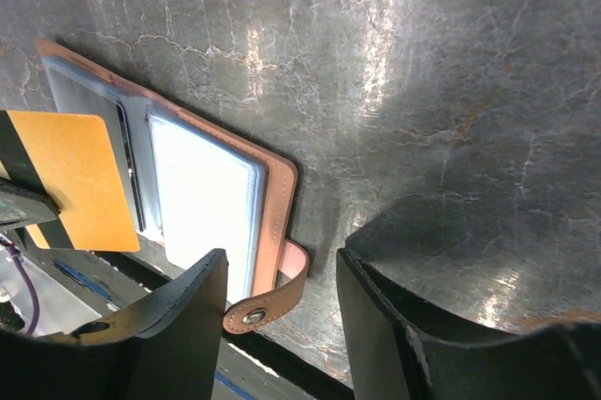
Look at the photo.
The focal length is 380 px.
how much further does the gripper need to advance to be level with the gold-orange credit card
around 3.6 cm
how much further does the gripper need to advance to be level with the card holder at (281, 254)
around 1.2 cm
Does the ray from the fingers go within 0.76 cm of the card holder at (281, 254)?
no
